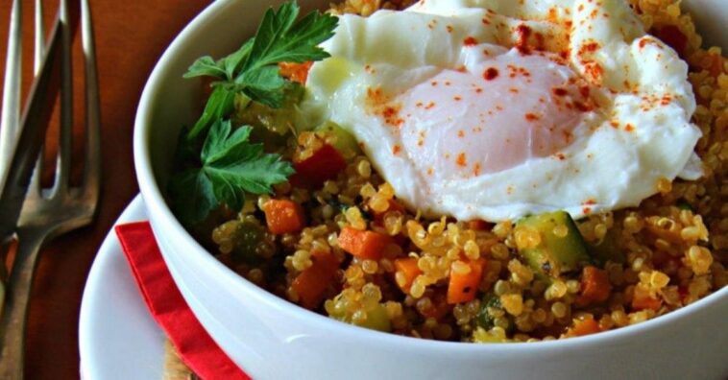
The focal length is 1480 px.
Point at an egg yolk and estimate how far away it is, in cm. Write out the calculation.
Position in the image: (489, 115)
Endpoints: (400, 134), (589, 90)
Size in the image = √((589 - 400)² + (134 - 90)²) = 194 px
True size ≈ 4.5 cm
Depth = focal length × true size / size in the image = 1480 × 4.5 / 194 = 34.3 cm
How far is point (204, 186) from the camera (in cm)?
33.2
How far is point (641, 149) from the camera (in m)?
0.331
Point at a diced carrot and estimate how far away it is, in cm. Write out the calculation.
Position in the image: (315, 279)
Endpoints: (302, 305), (329, 252)
Size in the image = √((329 - 302)² + (305 - 252)²) = 59 px
True size ≈ 1.3 cm
Depth = focal length × true size / size in the image = 1480 × 1.3 / 59 = 32.6 cm
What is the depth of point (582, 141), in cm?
33.7
